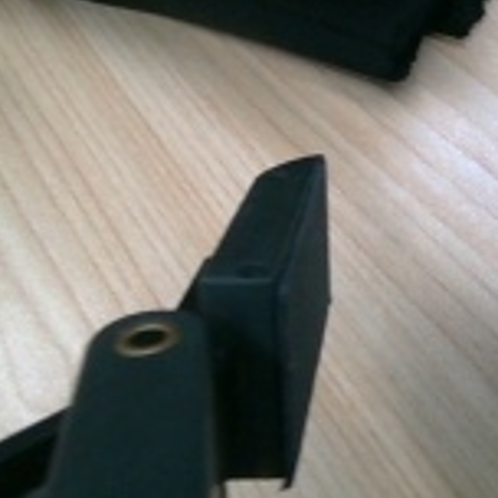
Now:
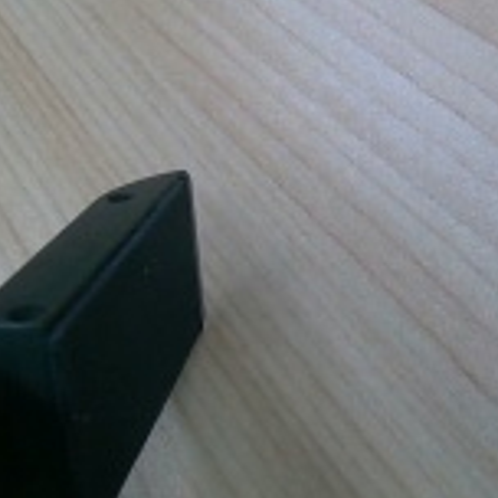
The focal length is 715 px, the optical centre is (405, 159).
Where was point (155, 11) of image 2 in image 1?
[264, 101]
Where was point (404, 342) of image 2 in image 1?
[485, 406]
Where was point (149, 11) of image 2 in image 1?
[259, 101]
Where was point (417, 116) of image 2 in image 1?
[493, 203]
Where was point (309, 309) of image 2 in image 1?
[405, 375]
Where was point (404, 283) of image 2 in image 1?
[485, 354]
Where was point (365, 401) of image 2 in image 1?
[454, 456]
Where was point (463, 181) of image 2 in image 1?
out of view
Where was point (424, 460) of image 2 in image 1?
out of view
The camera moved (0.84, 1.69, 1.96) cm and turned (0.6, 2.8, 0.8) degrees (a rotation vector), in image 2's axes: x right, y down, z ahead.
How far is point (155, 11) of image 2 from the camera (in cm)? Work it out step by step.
In image 1: (264, 101)
Lens distortion: small
Without the rotation = (264, 101) rotated by (-0.6, -2.8, -0.8) degrees = (227, 110)
Shift in y = 110 − 11 = 99 px
Pixels from centre = 110 − 159 = -49 px
Depth = (focal length × move down − pixels from centre × move ahead) / shift = (715 × 1.69 − (-49) × 1.96) / 99 = (1208.35 − (-96.04)) / 99 = 1304.39 / 99 = 13.2 cm
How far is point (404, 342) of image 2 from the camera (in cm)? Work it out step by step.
In image 1: (485, 406)
Lens distortion: small
Without the rotation = (485, 406) rotated by (-0.6, -2.8, -0.8) degrees = (453, 412)
Shift in y = 412 − 342 = 70 px
Pixels from centre = 412 − 159 = 253 px
Depth = (focal length × move down − pixels from centre × move ahead) / shift = (715 × 1.69 − 253 × 1.96) / 70 = (1208.35 − 495.88) / 70 = 712.47 / 70 = 10.2 cm
